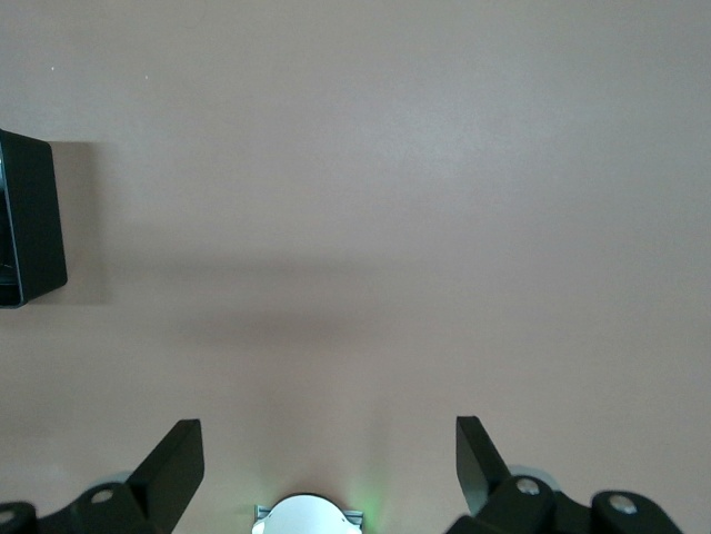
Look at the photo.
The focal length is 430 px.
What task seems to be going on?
Unclear; the gripper is open and empty
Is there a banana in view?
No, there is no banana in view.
From the viewpoint of this shot, is the spot at <46, 240> under 10 in away?
no
Tell me the distance from the viewpoint to the box seen at <28, 223>. [inches] Leave out the unit.
23.1
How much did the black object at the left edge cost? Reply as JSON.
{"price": null, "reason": "can't tell from the photo"}
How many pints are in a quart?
Two pints
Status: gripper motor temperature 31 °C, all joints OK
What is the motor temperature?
31 °C
